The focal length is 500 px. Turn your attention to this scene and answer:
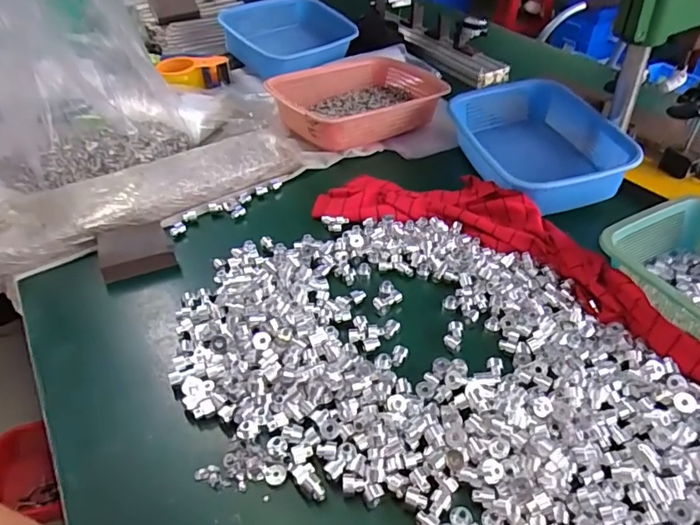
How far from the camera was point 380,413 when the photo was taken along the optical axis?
0.446 meters

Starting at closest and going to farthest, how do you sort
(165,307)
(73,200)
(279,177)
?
(165,307), (73,200), (279,177)

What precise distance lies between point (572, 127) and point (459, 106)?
0.196 meters

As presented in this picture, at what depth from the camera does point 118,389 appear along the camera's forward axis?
19.11 inches

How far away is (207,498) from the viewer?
0.415m

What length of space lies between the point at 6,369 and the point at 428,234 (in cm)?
134.2

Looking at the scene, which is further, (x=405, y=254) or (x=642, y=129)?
(x=642, y=129)

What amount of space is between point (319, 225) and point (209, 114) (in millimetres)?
299

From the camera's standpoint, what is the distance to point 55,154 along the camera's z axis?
71.8cm

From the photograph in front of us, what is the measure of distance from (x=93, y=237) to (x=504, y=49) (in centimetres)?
94.0

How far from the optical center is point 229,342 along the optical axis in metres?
0.507

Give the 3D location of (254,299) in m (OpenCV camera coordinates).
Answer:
(-0.099, 0.038, 0.537)

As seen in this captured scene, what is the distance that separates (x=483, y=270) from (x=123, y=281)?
0.415 metres

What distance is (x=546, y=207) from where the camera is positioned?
67.2cm

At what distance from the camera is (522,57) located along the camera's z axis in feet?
3.728

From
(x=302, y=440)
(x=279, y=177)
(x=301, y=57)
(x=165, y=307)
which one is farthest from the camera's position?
(x=301, y=57)

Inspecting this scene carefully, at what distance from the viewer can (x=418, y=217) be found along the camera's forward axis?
669 mm

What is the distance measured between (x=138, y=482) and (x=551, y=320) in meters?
0.413

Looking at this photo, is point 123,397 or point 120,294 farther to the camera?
point 120,294

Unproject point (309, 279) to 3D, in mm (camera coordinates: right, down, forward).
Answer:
(-44, 19, 574)

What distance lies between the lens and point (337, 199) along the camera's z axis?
0.706m

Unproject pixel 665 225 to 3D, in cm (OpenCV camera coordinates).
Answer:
(38.7, -4.6, 59.3)

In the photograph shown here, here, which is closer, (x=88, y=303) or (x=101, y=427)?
(x=101, y=427)
